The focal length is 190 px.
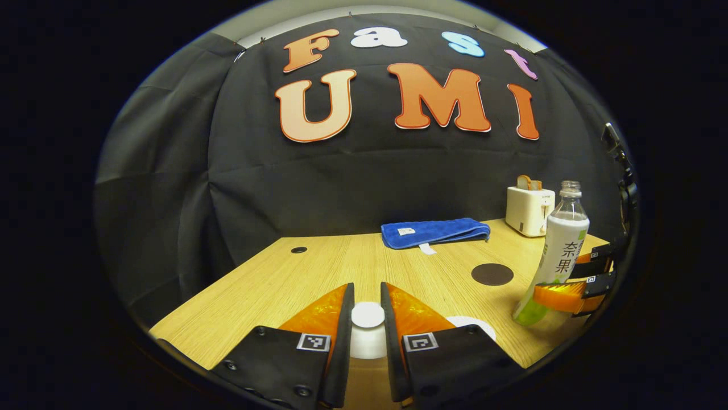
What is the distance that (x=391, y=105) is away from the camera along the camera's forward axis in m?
0.500

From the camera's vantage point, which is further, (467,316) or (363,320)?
(467,316)

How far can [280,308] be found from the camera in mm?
247

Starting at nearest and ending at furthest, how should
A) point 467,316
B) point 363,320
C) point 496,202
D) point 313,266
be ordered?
point 363,320 → point 467,316 → point 313,266 → point 496,202

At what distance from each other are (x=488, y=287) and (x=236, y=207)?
0.822 m

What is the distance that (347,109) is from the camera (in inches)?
20.34

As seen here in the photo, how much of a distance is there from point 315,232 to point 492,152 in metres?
0.715

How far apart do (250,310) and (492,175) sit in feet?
2.543

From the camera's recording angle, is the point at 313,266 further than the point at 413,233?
No

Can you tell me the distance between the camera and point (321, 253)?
512 millimetres

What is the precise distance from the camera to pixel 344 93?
1.638 ft

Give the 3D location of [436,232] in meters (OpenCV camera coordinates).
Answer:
(0.225, 0.085, 0.528)

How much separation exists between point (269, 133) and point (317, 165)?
0.776ft

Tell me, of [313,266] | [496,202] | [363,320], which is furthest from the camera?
[496,202]

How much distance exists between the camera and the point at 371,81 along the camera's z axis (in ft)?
1.569

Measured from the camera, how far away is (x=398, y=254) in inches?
18.67

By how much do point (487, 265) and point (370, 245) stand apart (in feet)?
1.145

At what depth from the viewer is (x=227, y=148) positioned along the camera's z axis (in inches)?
20.34

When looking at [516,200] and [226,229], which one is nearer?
[516,200]

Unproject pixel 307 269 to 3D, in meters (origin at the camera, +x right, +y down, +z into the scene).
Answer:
(-0.138, 0.174, 0.412)

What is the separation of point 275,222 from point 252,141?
36.6cm

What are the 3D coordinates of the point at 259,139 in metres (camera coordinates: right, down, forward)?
(-0.379, -0.282, 0.539)

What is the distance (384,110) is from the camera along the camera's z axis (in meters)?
0.508
